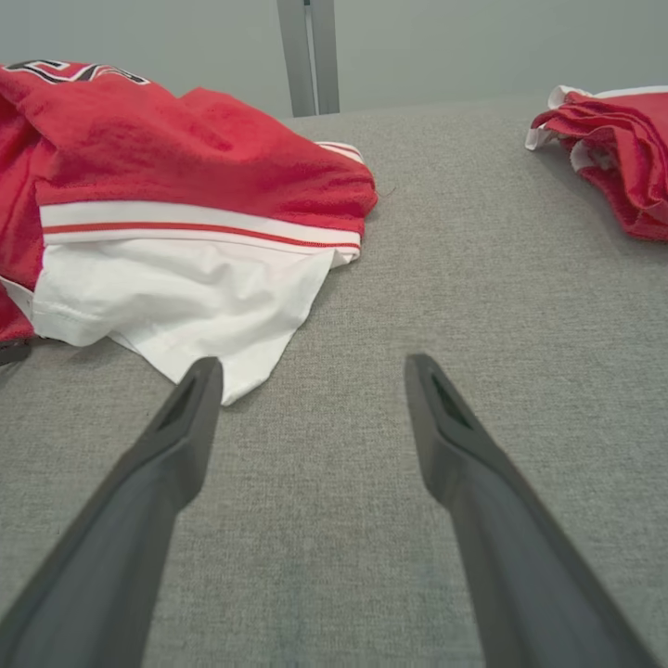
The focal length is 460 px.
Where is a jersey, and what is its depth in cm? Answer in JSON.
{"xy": [122, 158], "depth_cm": 21.3}
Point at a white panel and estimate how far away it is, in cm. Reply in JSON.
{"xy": [177, 297], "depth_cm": 22.9}
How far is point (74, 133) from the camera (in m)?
0.203
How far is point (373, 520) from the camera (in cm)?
17.0
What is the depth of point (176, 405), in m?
0.090
